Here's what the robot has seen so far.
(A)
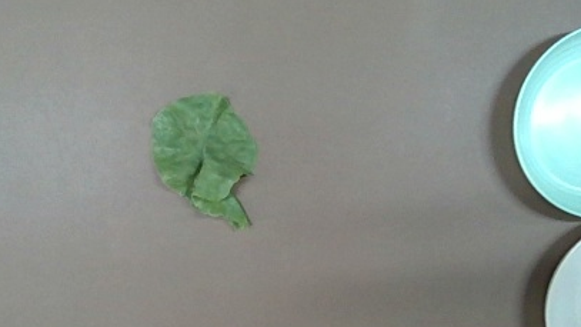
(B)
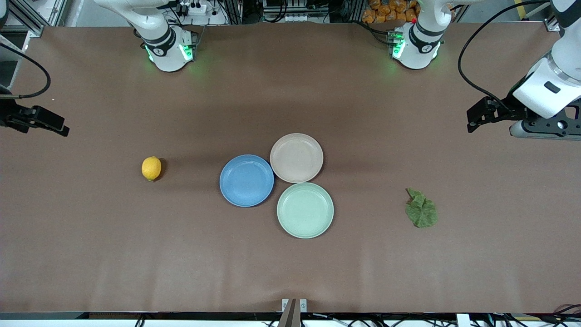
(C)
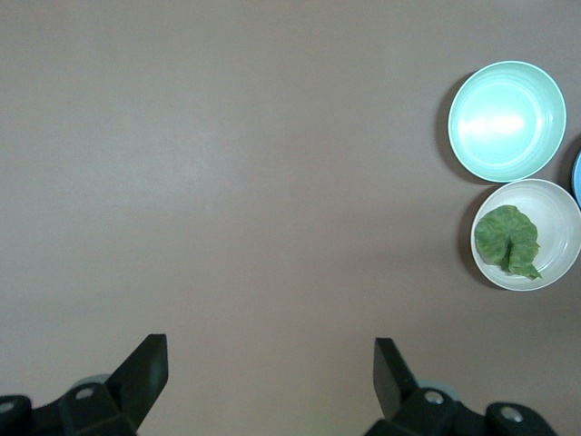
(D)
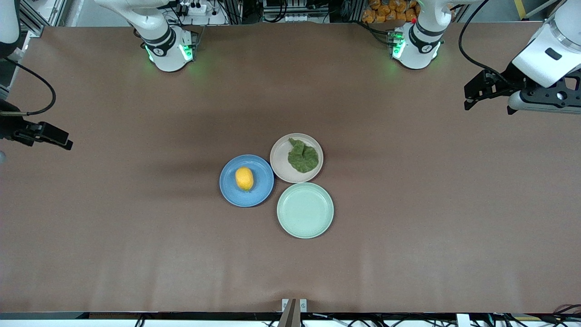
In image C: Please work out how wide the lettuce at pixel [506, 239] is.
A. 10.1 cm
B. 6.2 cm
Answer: A
